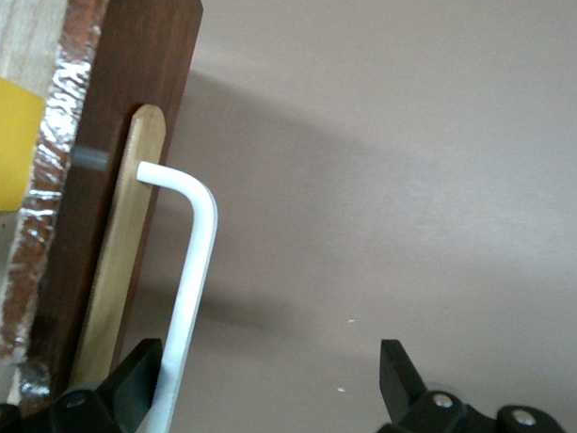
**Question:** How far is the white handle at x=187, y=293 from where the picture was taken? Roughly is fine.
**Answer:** 13 centimetres

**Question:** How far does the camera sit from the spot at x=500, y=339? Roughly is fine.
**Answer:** 28 centimetres

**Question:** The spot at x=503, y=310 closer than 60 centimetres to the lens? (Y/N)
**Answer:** Y

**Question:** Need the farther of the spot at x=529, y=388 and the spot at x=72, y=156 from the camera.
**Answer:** the spot at x=529, y=388

